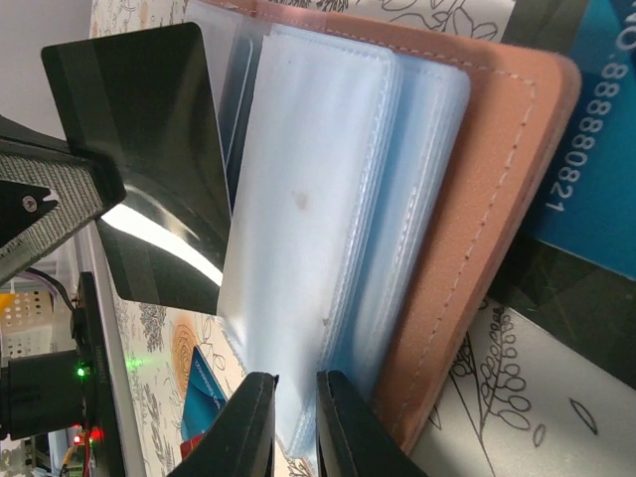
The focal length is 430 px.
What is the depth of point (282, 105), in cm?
9.4
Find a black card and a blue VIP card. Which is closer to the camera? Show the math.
Black card: pixel (128, 79), depth: about 12.1 cm
Blue VIP card: pixel (623, 204), depth: about 5.3 cm
Compare the depths: 5.3 < 12.1
Answer: blue VIP card
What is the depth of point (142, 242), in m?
0.143
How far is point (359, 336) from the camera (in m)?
0.083
